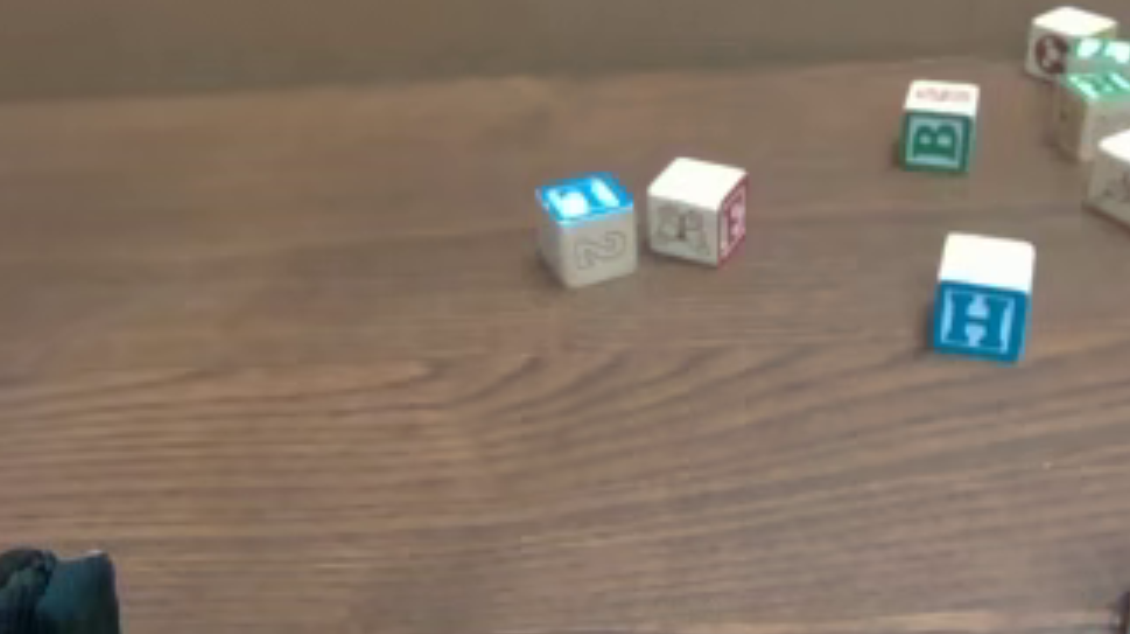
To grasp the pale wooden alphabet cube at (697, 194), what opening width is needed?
My estimate is 3.8 centimetres.
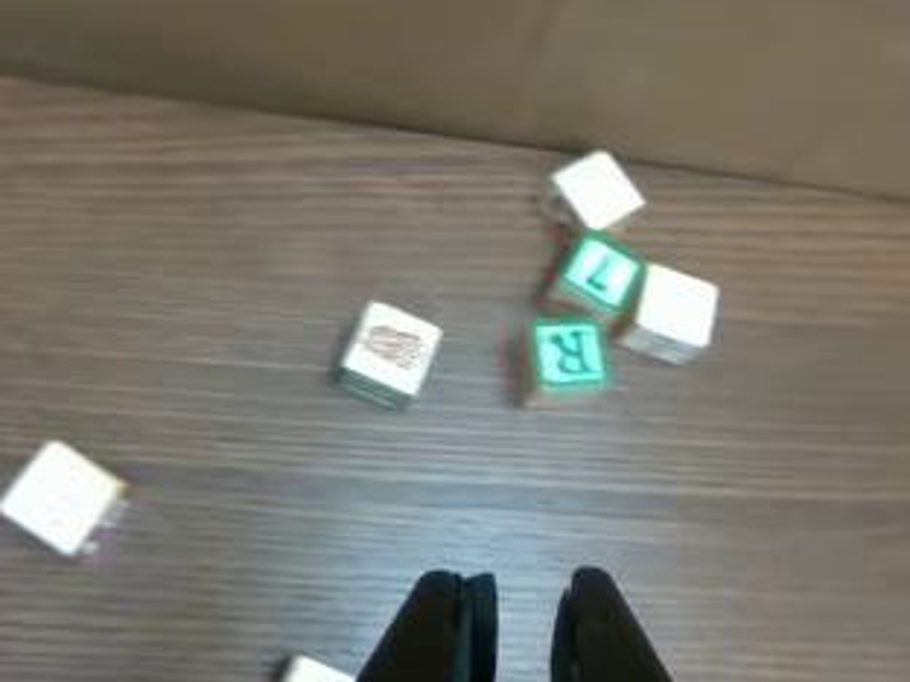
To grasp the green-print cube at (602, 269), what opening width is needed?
My estimate is 3.5 centimetres.
